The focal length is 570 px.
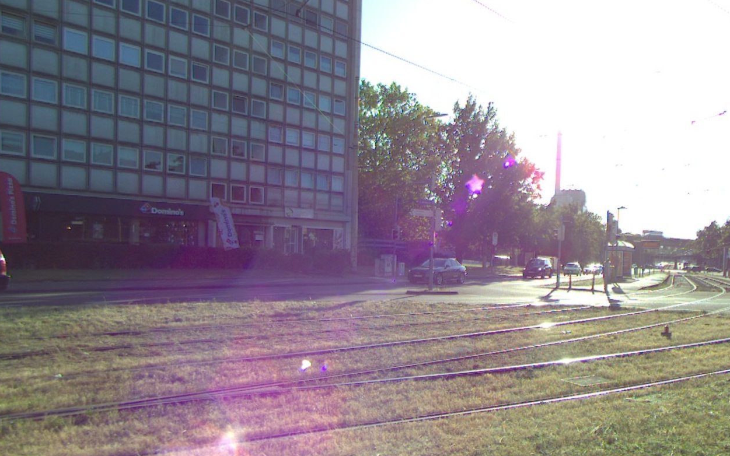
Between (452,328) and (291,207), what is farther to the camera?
(291,207)

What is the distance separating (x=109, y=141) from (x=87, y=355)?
30.6 metres

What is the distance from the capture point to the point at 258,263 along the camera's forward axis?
106 feet

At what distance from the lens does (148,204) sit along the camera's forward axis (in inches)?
1426

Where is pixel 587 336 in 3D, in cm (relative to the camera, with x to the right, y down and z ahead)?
(399, 185, 992)

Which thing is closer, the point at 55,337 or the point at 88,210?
the point at 55,337

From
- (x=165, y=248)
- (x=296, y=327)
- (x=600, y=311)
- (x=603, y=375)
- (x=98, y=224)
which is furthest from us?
(x=98, y=224)

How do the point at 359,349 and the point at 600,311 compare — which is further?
the point at 600,311

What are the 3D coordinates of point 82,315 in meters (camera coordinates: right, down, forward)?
(-5.12, 1.54, 10.83)

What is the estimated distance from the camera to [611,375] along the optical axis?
6746 mm

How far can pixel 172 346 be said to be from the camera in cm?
824

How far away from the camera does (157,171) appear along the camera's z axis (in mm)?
36934

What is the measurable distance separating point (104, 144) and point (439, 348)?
31733 millimetres

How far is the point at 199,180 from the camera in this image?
38762 millimetres

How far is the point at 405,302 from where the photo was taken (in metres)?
14.9

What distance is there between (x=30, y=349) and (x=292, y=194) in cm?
3620

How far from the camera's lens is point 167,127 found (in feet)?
123

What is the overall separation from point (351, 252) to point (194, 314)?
78.8ft

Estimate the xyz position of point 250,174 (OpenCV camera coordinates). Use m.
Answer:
(-7.94, -3.56, 41.38)

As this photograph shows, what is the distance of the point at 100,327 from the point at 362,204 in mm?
49116

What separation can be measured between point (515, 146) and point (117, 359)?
61.4 m

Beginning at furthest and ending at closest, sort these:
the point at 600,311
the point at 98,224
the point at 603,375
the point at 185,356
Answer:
1. the point at 98,224
2. the point at 600,311
3. the point at 185,356
4. the point at 603,375

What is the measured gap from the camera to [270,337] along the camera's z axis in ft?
29.5
